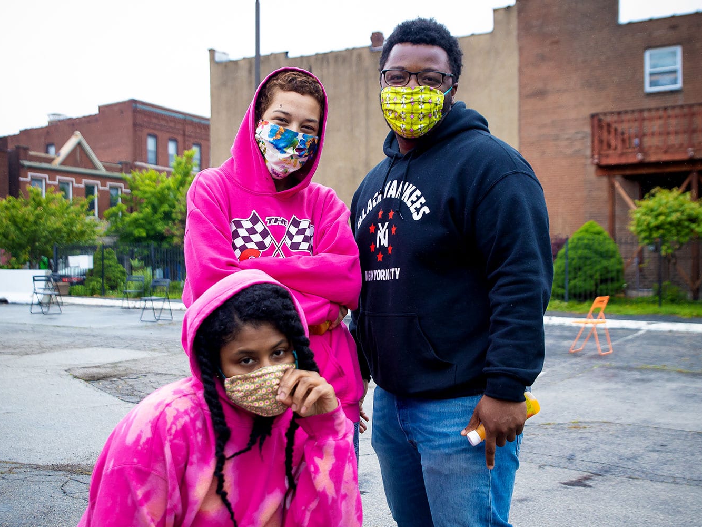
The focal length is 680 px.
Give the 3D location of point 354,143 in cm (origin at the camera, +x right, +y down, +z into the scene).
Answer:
(13, -478, 2721)

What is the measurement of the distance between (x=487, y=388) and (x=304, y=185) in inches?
38.3

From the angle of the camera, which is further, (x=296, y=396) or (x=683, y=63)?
(x=683, y=63)

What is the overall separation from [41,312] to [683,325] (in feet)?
49.2

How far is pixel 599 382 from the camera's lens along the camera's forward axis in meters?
7.93

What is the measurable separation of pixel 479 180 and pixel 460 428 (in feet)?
2.53

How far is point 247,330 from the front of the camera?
195 centimetres

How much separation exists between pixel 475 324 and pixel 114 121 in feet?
158

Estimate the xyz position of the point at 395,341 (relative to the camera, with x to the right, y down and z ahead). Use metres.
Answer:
(0.15, 0.26, 2.27)

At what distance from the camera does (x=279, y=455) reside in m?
2.07

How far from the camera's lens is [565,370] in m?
8.74

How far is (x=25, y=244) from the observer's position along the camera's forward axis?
25051 mm

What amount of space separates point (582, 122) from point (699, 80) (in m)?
3.44

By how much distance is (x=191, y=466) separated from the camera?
1.89 m

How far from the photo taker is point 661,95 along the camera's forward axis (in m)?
20.3

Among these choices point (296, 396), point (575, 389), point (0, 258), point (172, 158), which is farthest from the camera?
point (172, 158)

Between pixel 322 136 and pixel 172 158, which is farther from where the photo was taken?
pixel 172 158

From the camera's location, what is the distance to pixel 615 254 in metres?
17.2

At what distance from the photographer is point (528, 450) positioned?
5.20 m

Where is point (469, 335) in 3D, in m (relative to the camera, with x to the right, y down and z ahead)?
(0.37, 0.23, 2.14)

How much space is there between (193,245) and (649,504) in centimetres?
328

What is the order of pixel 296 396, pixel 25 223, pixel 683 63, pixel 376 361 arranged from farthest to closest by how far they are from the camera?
pixel 25 223
pixel 683 63
pixel 376 361
pixel 296 396

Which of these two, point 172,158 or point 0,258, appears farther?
point 172,158
